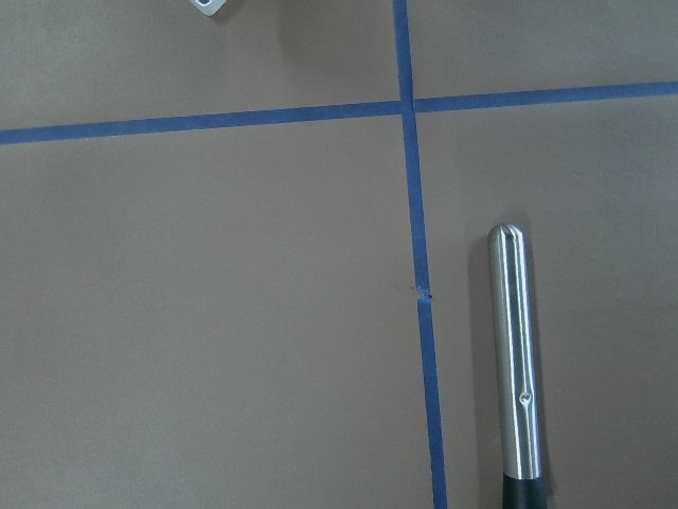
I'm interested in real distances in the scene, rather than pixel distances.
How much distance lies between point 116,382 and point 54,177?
15.2 cm

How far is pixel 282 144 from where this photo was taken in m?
0.354

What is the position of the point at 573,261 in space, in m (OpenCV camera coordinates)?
(0.170, 0.003, 0.358)

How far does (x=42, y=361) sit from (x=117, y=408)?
0.206 feet

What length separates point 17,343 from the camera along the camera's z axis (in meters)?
0.351

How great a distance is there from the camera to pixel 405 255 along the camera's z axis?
14.01 inches

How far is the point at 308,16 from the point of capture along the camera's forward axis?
353mm

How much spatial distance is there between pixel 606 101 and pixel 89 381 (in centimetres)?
42.5

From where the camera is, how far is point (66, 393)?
1.154 feet

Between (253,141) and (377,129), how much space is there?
89 millimetres

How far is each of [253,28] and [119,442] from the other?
0.312 meters

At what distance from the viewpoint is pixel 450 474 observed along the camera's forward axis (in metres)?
0.357

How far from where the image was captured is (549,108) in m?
0.357

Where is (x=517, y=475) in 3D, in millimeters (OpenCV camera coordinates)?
(125, 153, 345)

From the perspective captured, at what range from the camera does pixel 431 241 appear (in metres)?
0.356

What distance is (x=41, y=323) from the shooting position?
351mm

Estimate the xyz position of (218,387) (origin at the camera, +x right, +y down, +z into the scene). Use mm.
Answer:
(-87, 93, 354)

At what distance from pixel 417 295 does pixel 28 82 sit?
1.042ft
